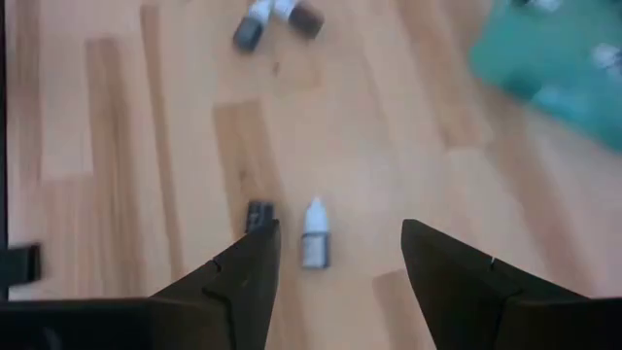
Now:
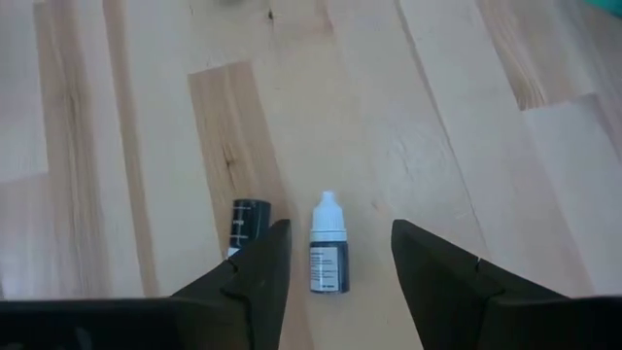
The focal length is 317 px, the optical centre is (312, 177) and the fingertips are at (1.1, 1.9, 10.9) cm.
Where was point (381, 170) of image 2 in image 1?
[354, 185]
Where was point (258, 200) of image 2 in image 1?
[266, 201]
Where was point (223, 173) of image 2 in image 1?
[237, 182]
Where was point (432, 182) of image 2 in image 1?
[389, 195]
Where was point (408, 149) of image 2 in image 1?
[373, 171]
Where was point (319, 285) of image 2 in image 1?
[308, 263]
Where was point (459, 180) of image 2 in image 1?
[406, 194]
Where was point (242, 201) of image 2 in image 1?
[255, 201]
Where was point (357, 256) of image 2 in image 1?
[337, 242]
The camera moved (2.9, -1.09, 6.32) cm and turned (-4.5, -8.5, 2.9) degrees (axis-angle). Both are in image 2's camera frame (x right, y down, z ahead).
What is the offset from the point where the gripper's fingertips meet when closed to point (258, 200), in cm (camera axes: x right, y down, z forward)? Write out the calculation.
In image 1: (266, 201)
Lens distortion: small
Corrected for the turn = (266, 201) rotated by (4.5, 8.5, -2.9) degrees = (314, 177)
Disparity in x = 314 - 258 = 56 px
Pixels from centre = 314 - 312 = 2 px
Depth = (focal length · move right - pixels from centre · move ahead) / disparity = (317 · 2.9 - 2 · 6.32) / 56 = (919.3 - 12.64) / 56 = 906.66 / 56 = 16.2 cm
Right of the camera = (x - centre x) · depth / focal length = (258 - 312) · 16.2 / 317 = -2.8 cm
Down from the camera = (y - centre y) · depth / focal length = (200 - 177) · 16.2 / 317 = 1.2 cm
Offset = (right, down, depth) - fingertips = (-2.8, 1.2, 16.2) - (1.1, 1.9, 10.9) = (-3.9, -0.7, 5.3) cm
Between the fingers? no
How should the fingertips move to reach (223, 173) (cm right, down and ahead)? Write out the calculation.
In image 1: (237, 182)
Lens distortion: small
Corrected for the turn = (237, 182) rotated by (4.5, 8.5, -2.9) degrees = (285, 160)
Disparity in x = 285 - 223 = 62 px
Pixels from centre = 285 - 312 = -27 px
Depth = (focal length · move right - pixels from centre · move ahead) / disparity = (317 · 2.9 - (-27) · 6.32) / 62 = (919.3 - (-170.64)) / 62 = 1089.94 / 62 = 17.6 cm
Right of the camera = (x - centre x) · depth / focal length = (223 - 312) · 17.6 / 317 = -4.9 cm
Down from the camera = (y - centre y) · depth / focal length = (173 - 177) · 17.6 / 317 = -0.2 cm
Offset = (right, down, depth) - fingertips = (-4.9, -0.2, 17.6) - (1.1, 1.9, 10.9) = (-6.0, -2.1, 6.7) cm
Between the fingers? no
